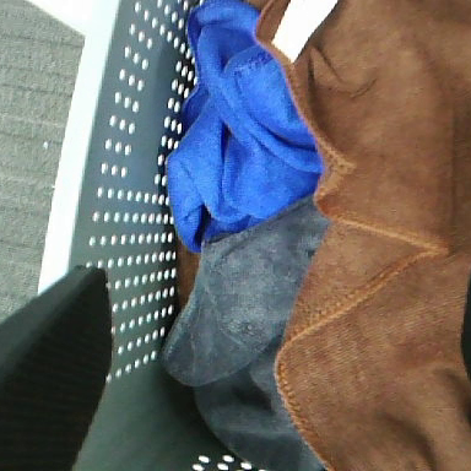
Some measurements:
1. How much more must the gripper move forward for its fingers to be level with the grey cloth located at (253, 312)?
Approx. 13.5cm.
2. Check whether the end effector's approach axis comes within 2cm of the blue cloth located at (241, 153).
no
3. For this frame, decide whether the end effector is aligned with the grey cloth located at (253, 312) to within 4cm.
no
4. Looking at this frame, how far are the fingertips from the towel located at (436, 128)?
It's 15.4cm.
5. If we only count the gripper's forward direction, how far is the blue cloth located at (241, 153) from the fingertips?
The blue cloth located at (241, 153) is 19.0cm ahead.
